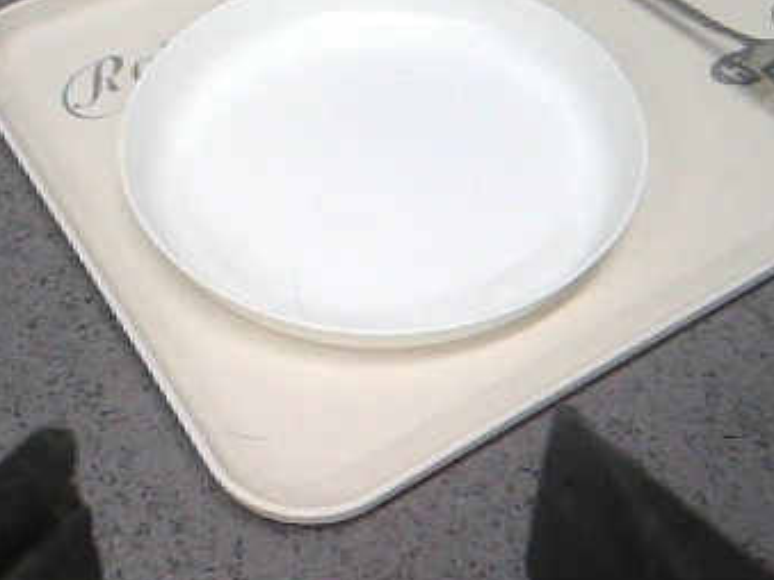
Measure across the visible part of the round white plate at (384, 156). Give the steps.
Physical span ~ 18.0 cm
Edges: (122, 157), (645, 157)
Apparent span = 645 - 122 = 523 px
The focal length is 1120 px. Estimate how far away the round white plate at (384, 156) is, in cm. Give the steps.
Distance = focal length * physical span / apparent span = 1120 * 18.0 / 523 = 38.5 cm
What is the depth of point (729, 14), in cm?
45.0
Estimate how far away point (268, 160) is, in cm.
40.4
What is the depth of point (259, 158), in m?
0.41
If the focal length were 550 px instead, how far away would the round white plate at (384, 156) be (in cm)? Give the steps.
Distance = focal length * physical span / apparent span = 550 * 18.0 / 523 = 18.9 cm
